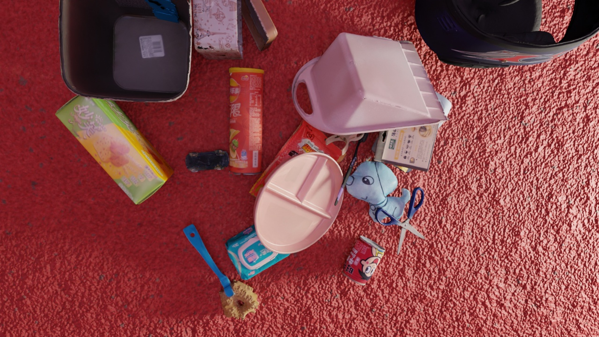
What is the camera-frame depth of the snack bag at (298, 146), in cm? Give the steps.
Opposite edges: (309, 124), (253, 196)
True size across the line of sight: about 19.6 cm
Size in the image = sqrt((309 - 253)^2 + (196 - 124)^2) = 91 px
Focal length: about 430 px
Depth = focal length * true size / size in the image = 430 * 19.6 / 91 = 92.6 cm
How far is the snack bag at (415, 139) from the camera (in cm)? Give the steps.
Opposite edges: (435, 92), (405, 172)
True size across the line of sight: about 19.2 cm
Size in the image = sqrt((435 - 405)^2 + (172 - 92)^2) = 85 px
Depth = focal length * true size / size in the image = 430 * 19.2 / 85 = 97.1 cm
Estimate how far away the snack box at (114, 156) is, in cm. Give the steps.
Opposite edges: (75, 96), (158, 189)
True size across the line of sight: about 23.8 cm
Size in the image = sqrt((158 - 75)^2 + (189 - 96)^2) = 125 px
Depth = focal length * true size / size in the image = 430 * 23.8 / 125 = 81.9 cm
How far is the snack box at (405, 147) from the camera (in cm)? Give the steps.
Opposite edges: (375, 146), (433, 146)
True size across the line of sight: about 12.4 cm
Size in the image = 433 - 375 = 58 px
Depth = focal length * true size / size in the image = 430 * 12.4 / 58 = 91.9 cm
